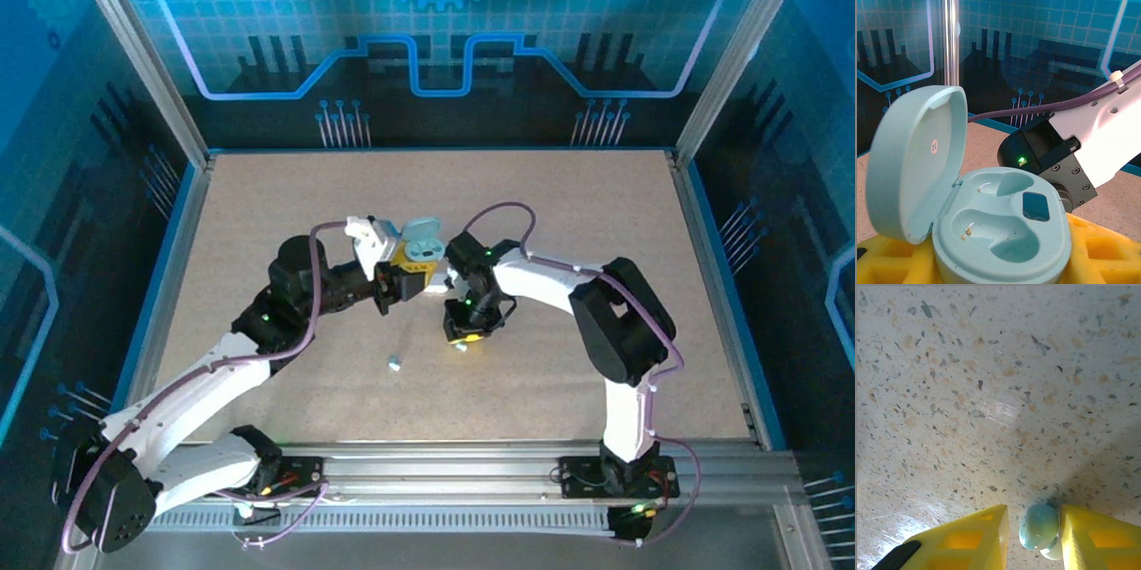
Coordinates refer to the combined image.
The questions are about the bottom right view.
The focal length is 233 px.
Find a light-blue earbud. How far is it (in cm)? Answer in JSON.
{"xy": [1039, 525], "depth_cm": 8.9}
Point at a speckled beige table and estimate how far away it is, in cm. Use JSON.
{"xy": [1018, 375], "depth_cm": 7.6}
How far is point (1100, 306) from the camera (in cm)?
6.0
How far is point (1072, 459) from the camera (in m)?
0.084
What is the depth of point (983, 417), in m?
0.088
